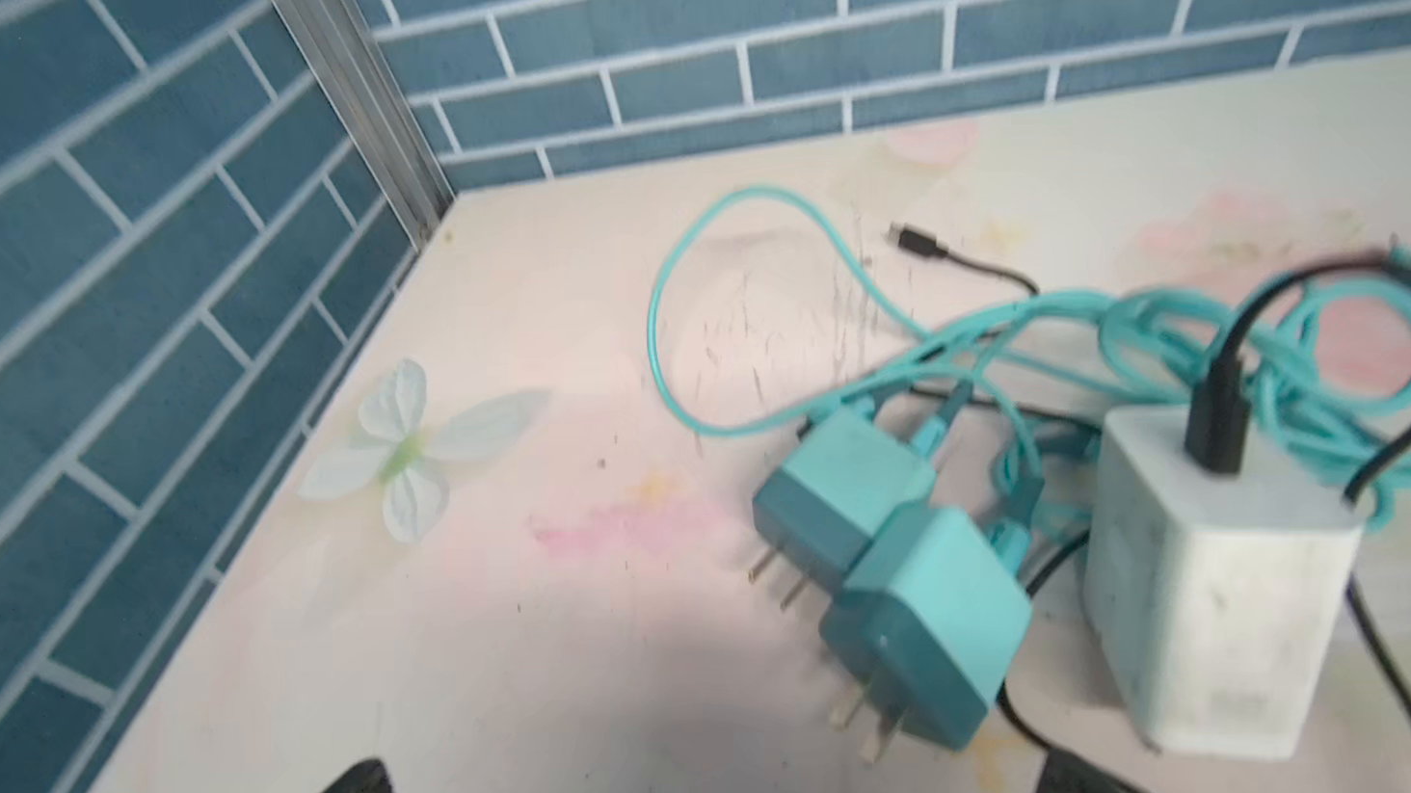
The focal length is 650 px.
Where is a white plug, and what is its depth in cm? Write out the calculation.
Location: (1218, 557)
Endpoints: (1198, 752), (1232, 476)
Size in the image = sqrt((1232 - 1198)^2 + (752 - 476)^2) = 278 px
Actual size ≈ 6.0 cm
Distance = focal length * actual size / size in the image = 650 * 6.0 / 278 = 14.0 cm
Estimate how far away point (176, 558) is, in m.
0.315
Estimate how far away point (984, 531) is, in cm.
21.0
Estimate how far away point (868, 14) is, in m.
0.388
